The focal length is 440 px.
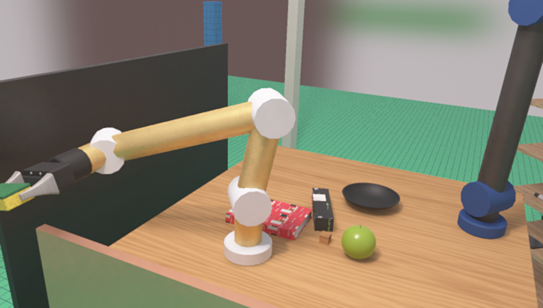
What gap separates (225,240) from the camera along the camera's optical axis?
38.44 inches

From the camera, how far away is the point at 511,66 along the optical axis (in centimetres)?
97.1

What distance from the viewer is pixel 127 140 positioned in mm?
964

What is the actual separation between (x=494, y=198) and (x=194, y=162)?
988mm

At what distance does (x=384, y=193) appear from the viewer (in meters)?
1.276

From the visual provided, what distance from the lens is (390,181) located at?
4.590ft

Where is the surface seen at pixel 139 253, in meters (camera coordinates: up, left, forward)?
(-0.223, 0.294, 0.978)

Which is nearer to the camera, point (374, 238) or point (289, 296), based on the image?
point (289, 296)

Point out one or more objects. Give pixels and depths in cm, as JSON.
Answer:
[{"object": "block", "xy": [325, 238], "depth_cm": 103.3}, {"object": "bowl", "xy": [371, 196], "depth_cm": 128.2}, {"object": "box", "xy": [322, 210], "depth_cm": 112.2}, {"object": "sponge", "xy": [12, 195], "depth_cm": 79.7}]

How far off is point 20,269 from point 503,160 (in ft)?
3.813

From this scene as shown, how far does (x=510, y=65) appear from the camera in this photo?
0.974 meters

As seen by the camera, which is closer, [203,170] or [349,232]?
[349,232]

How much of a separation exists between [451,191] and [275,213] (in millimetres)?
589

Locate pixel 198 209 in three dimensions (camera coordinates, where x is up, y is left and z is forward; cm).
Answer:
(-15.0, 19.6, 118.1)

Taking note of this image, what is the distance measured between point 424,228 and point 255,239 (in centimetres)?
46.6

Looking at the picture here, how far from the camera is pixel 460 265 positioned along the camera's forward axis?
3.209ft

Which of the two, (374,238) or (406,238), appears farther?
(406,238)

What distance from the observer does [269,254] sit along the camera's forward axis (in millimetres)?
973
